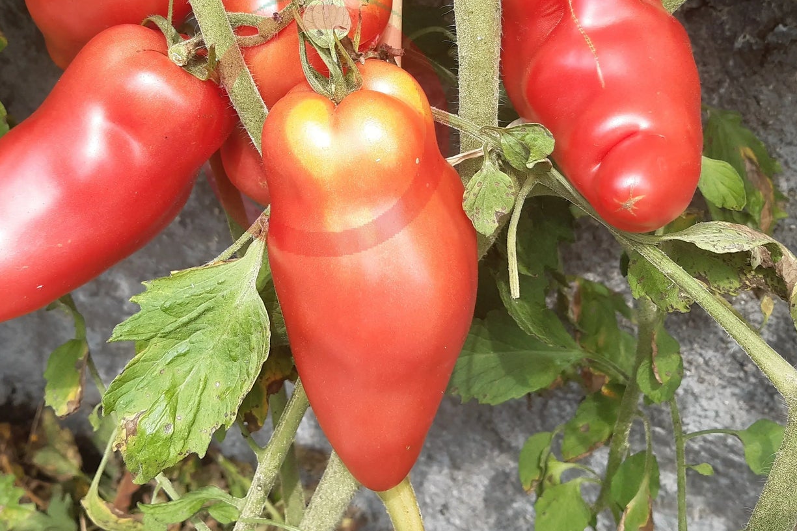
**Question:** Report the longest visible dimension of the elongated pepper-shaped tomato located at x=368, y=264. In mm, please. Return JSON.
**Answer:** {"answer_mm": 128}

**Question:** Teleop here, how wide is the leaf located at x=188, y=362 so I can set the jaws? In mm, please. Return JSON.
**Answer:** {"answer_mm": 45}

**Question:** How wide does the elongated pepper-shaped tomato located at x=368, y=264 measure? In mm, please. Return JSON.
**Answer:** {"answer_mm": 61}

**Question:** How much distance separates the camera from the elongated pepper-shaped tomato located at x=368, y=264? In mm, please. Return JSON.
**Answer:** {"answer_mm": 341}

